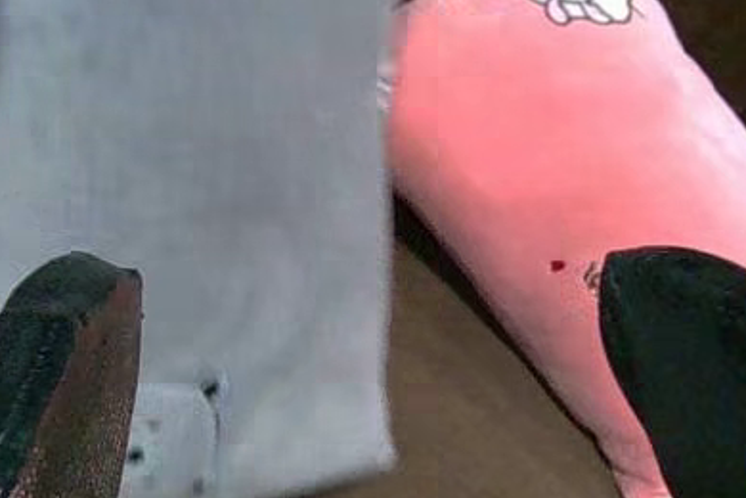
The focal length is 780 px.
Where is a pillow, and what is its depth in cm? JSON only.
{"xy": [559, 135], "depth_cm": 49.4}
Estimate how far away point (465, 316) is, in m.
0.550
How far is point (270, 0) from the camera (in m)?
0.348
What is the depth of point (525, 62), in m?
0.506
